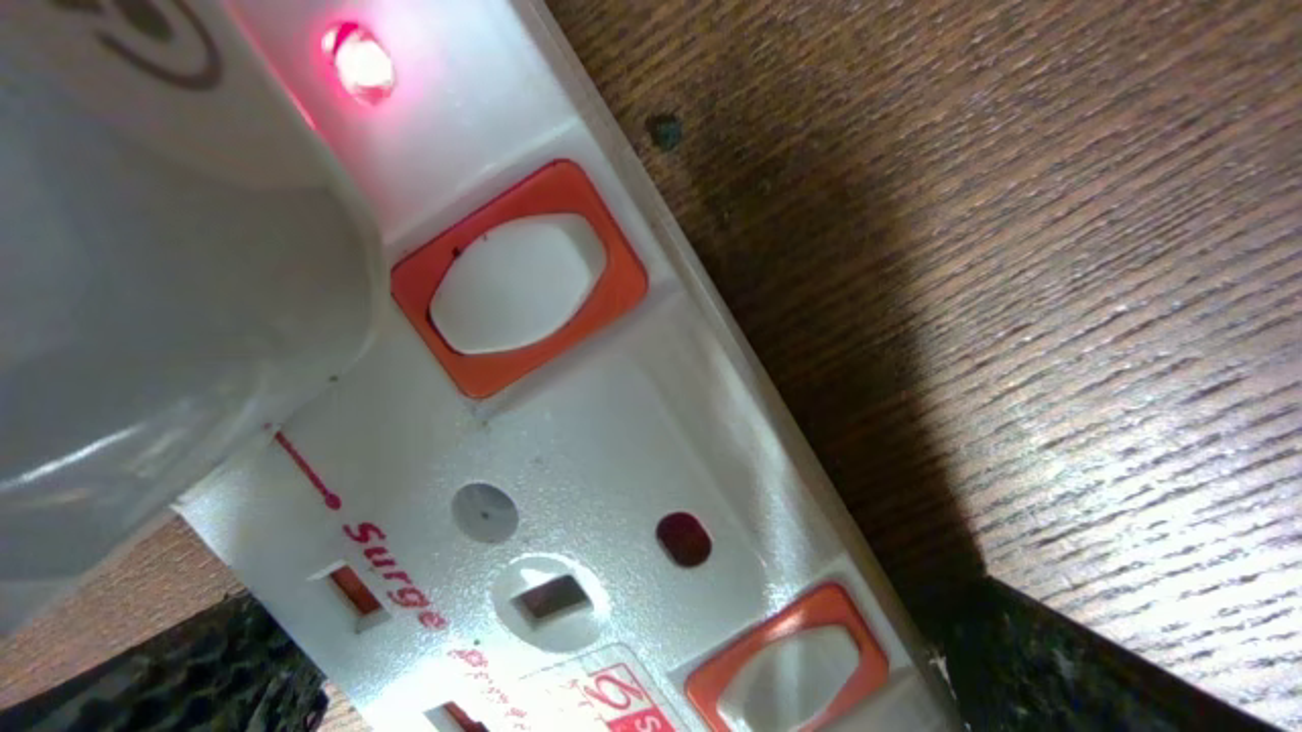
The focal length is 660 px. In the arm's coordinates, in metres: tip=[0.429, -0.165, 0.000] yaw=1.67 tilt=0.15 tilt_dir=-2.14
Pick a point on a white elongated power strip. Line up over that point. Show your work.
White elongated power strip: pixel (536, 529)
Spot straight below the gripper: (643, 606)
Offset right in the picture ≈ -0.009 m
Offset up in the picture ≈ 0.025 m
Picture right, in the arm's axes = (cos(yaw), sin(yaw)) = (cos(1.67), sin(1.67)) = (-0.099, 0.995)
Picture up, in the arm's axes = (-sin(yaw), cos(yaw)) = (-0.995, -0.099)
Move = offset right × picture right + offset up × picture up = -0.009 × (-0.099, 0.995) + 0.025 × (-0.995, -0.099) = (-0.024, -0.011) m
Target = tip + move = (0.429, -0.165) + (-0.024, -0.011) = (0.405, -0.176) m
Distance to move = √((-0.024)² + (-0.011)²) = 0.026 m
Lined up already (within 0.02 m)? 0.026 ≥ 0.02, so no
